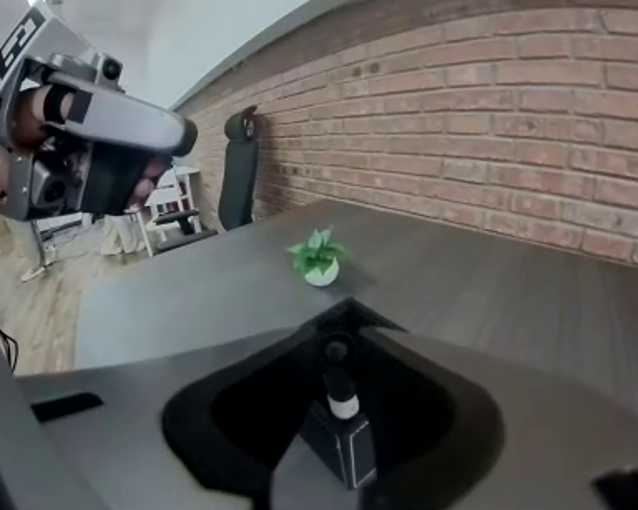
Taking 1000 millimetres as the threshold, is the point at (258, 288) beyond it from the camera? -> No.
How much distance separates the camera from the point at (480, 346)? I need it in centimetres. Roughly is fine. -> 30 centimetres.
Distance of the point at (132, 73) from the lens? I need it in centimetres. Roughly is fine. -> 247 centimetres.
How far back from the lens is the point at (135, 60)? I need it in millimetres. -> 2401 millimetres.
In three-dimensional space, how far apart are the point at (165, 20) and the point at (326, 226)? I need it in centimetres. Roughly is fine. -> 254 centimetres.
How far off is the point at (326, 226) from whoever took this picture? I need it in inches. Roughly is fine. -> 28 inches.
